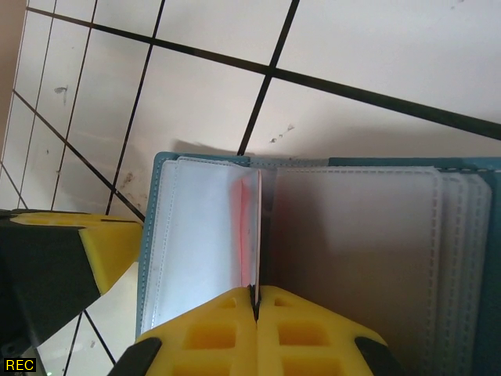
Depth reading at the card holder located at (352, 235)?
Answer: 9.2 cm.
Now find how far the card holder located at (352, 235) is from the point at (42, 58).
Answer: It comes to 37.6 cm.
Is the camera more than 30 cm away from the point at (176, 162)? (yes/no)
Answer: no
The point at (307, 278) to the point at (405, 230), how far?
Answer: Just about 3.5 cm.
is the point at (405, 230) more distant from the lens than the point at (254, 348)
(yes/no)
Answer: yes
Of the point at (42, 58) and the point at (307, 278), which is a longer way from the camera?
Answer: I'd go with the point at (42, 58).
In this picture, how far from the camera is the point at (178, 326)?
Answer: It's 6.8 cm away.
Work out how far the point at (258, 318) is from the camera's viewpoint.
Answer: Roughly 7.1 cm from the viewpoint.
